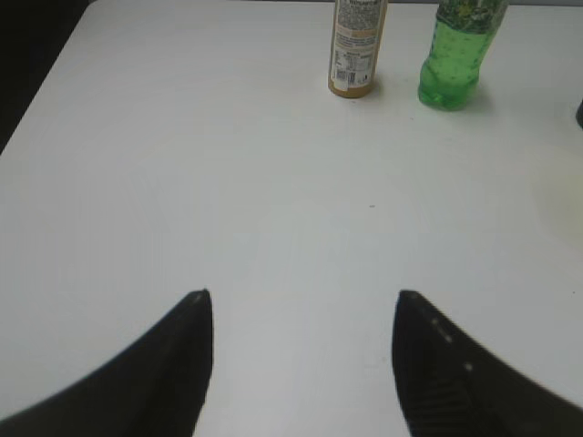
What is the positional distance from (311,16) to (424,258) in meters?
0.398

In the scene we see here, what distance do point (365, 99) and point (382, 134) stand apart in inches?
2.30

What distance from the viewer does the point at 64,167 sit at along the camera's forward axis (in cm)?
45.1

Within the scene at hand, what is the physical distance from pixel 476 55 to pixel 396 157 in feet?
0.415

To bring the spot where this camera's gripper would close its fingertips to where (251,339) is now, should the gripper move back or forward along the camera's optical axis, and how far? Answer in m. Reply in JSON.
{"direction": "forward", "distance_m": 0.223}

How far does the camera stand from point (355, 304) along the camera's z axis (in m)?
0.360

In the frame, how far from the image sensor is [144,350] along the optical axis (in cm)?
8.6

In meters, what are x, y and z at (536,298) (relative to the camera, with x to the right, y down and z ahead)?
(0.196, 0.075, 0.364)

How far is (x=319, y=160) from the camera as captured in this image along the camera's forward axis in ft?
1.502

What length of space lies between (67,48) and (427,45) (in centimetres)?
46.1

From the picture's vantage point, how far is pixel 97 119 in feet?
1.619

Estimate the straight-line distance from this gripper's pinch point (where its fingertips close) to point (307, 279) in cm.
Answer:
25.6

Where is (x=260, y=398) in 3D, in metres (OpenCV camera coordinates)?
(-0.023, 0.136, 0.317)

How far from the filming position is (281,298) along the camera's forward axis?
364mm

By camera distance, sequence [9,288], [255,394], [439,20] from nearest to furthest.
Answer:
1. [255,394]
2. [9,288]
3. [439,20]

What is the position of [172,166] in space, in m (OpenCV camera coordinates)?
(-0.123, -0.040, 0.452)

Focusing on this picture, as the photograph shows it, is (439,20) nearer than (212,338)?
No

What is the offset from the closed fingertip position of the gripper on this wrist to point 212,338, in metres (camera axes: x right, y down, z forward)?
(-0.024, 0.003, -0.001)

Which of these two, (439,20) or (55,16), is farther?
(55,16)

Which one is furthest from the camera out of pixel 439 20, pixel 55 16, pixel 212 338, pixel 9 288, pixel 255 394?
pixel 55 16

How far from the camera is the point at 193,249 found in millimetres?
392

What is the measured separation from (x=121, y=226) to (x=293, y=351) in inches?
7.64

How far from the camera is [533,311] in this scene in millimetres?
357

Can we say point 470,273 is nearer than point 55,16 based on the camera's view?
Yes

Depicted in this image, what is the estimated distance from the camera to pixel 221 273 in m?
0.378

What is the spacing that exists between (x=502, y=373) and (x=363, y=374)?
0.870 feet

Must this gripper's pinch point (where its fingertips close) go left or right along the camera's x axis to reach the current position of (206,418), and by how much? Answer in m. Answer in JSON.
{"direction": "left", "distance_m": 0.062}
